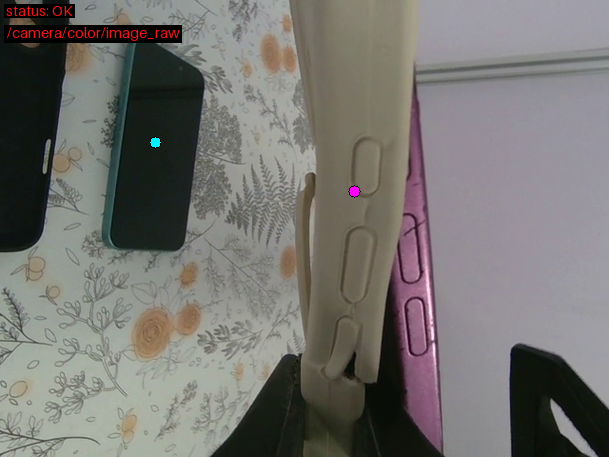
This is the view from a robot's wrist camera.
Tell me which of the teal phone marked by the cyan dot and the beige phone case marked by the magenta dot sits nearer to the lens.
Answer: the beige phone case
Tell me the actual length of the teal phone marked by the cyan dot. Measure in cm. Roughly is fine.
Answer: 15 centimeters
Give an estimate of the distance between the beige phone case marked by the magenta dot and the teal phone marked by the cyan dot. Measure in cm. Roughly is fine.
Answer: 28 centimeters
